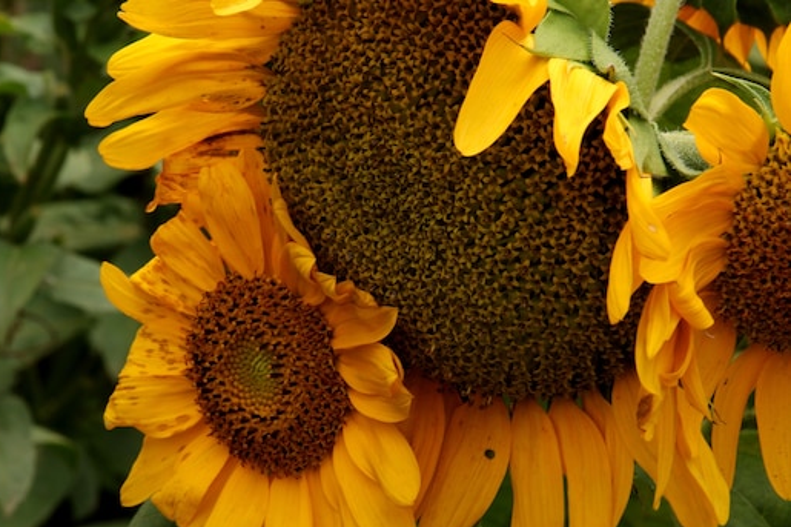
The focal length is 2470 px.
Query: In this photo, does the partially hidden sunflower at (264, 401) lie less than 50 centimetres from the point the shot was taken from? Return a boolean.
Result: false
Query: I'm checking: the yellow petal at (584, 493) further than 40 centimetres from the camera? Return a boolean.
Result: true
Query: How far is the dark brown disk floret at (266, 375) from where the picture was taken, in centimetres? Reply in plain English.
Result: From the lens, the dark brown disk floret at (266, 375) is about 79.2 centimetres away.
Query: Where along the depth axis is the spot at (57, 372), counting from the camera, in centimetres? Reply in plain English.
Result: From where the picture was taken, the spot at (57, 372) is about 112.2 centimetres away.
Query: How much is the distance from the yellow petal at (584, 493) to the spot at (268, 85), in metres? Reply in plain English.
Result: Measured in 3D, the distance from the yellow petal at (584, 493) to the spot at (268, 85) is 0.164 metres.
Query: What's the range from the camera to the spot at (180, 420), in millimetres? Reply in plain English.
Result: In this image, the depth of the spot at (180, 420) is roughly 801 millimetres.
